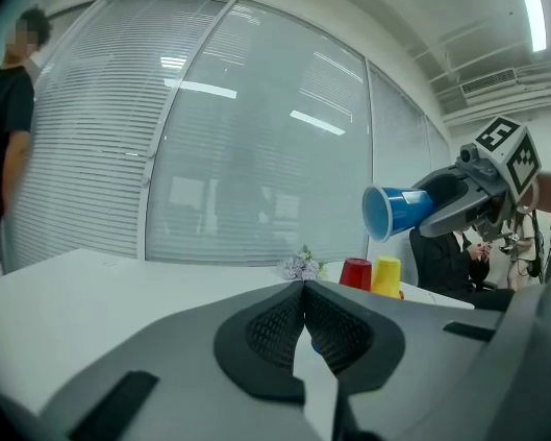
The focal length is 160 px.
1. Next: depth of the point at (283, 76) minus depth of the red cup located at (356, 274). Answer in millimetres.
~367 millimetres
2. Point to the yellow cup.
(386, 276)
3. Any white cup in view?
No
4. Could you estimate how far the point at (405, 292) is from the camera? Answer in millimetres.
~394 millimetres
